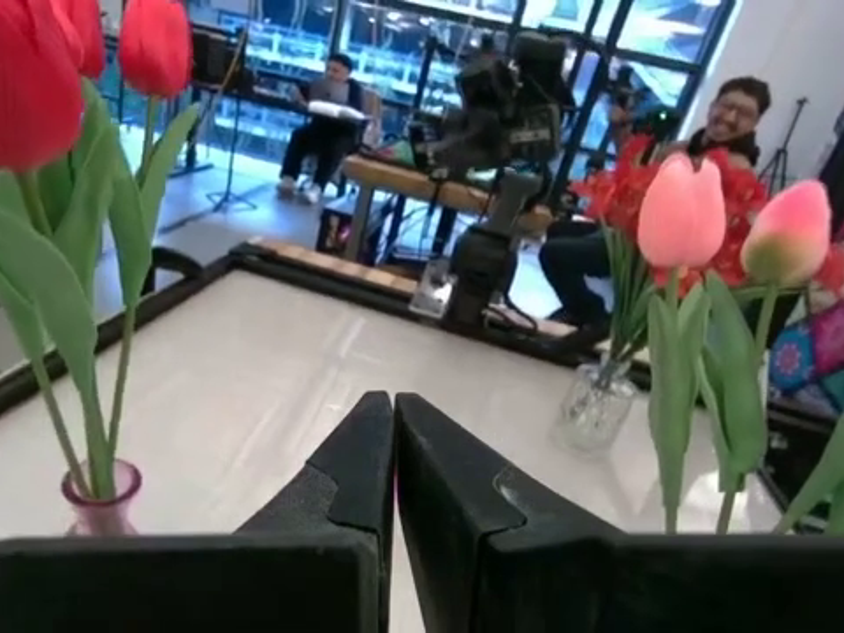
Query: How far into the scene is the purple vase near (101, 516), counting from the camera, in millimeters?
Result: Around 278 mm.
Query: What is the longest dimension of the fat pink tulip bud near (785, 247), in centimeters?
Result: Around 4.7 cm long.
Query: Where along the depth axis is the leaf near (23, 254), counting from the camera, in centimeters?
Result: The leaf near (23, 254) sits about 16.6 cm away.
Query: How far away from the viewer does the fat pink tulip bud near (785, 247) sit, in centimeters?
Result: It's 25.8 cm away.
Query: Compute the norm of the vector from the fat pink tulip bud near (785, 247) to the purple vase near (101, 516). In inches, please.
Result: About 13.6 in, straight-line.
